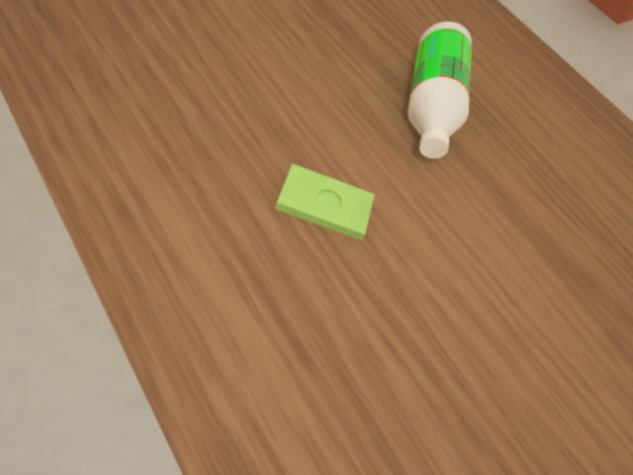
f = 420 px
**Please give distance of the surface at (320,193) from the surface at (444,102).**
17.4 cm

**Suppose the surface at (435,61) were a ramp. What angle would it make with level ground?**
37°

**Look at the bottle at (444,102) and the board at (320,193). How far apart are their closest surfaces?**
8.0 cm

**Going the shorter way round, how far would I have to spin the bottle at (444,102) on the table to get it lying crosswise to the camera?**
77°

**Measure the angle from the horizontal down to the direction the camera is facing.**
57°

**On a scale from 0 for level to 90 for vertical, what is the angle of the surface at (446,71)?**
14°

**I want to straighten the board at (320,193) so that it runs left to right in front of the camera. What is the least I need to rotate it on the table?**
15°

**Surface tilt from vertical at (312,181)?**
90°

